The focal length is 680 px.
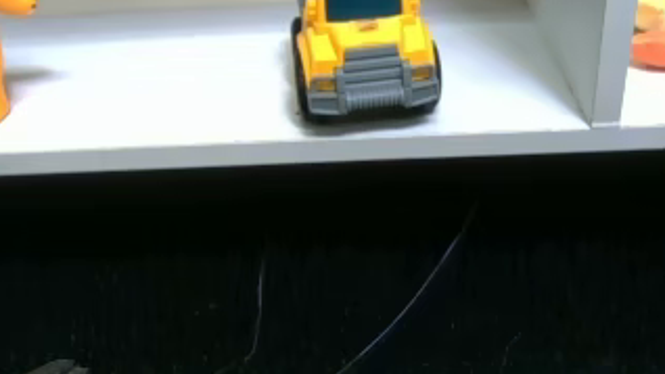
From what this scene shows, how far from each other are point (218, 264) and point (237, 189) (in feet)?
0.272

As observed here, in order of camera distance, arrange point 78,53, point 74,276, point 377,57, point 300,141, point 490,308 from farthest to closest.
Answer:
point 78,53 > point 74,276 > point 490,308 > point 300,141 > point 377,57

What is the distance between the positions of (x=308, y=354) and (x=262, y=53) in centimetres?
17.5

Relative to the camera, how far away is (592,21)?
0.941ft

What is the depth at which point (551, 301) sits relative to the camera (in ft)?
1.101

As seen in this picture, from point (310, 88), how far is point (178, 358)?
5.72 inches

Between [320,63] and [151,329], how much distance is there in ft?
0.536

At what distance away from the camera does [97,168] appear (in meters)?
0.323

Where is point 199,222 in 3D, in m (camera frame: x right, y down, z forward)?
(-0.082, 0.023, 0.430)

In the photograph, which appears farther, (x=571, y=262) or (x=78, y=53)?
(x=78, y=53)

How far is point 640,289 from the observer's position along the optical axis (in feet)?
1.103

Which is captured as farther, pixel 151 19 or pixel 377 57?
pixel 151 19

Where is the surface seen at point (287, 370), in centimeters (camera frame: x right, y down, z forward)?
(-2.0, 8.5, 31.4)

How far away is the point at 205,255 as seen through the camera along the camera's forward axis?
15.67 inches

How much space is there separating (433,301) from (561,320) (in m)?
0.064

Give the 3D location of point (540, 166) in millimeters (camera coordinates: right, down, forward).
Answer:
(140, -14, 447)

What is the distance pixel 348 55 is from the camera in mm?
283

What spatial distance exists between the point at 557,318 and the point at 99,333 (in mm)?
230

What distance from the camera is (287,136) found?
1.012 ft

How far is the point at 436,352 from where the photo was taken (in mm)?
313

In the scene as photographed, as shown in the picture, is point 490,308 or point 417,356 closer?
point 417,356

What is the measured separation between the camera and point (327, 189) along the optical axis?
45.1 centimetres

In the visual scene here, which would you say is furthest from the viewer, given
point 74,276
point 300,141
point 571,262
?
point 74,276
